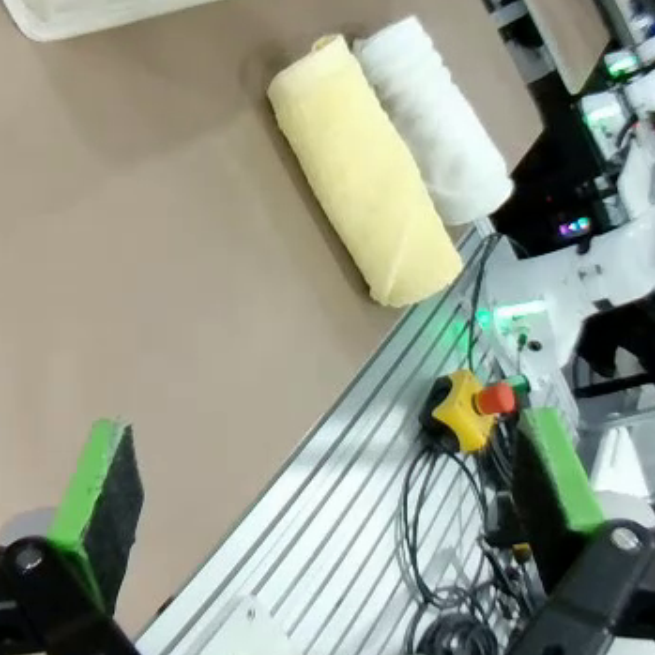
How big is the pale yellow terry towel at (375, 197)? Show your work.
Physical size ≈ 20.8 cm
Endpoints: (299, 60), (429, 294)
Size in the image = √((429 − 299)² + (294 − 60)²) = 268 px
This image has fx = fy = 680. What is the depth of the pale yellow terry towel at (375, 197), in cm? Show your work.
Depth = focal length × physical size / size in the image = 680 × 20.8 / 268 = 52.8 cm
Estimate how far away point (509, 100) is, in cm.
101.1
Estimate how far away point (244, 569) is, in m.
0.546
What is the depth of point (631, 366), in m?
2.768
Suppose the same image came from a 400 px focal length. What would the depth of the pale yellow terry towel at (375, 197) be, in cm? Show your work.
Depth = focal length × physical size / size in the image = 400 × 20.8 / 268 = 31.0 cm
